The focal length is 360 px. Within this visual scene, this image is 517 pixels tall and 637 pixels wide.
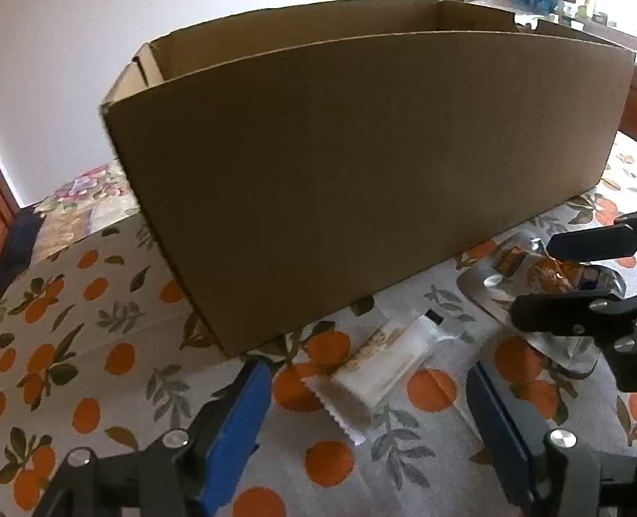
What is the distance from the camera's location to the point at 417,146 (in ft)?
0.397

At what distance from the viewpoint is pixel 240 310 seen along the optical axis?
5.43 inches

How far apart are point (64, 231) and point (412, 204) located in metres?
0.842

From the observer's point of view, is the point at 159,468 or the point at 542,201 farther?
the point at 542,201

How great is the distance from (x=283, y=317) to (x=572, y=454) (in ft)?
0.398

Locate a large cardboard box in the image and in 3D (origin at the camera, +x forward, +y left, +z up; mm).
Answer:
[374, 167], at (120, -19, 32)

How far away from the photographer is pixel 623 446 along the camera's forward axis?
3.59 inches

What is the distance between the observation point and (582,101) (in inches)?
5.65

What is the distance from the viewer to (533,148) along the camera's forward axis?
0.151 meters

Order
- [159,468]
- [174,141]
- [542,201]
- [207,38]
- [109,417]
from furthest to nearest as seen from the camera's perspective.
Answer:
[207,38]
[542,201]
[109,417]
[174,141]
[159,468]

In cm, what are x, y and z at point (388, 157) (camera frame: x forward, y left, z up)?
(11.9, -2.3, 3.5)

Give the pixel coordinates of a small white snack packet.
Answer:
(385, 372)

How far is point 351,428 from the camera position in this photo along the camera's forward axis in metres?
0.122

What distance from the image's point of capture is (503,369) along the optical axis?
13.2cm

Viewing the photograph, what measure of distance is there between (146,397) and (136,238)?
13.2 cm

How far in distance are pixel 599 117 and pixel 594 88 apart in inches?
1.18

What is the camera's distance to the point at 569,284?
14.2 centimetres

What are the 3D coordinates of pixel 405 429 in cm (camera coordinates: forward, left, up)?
(12.2, -3.1, -6.5)
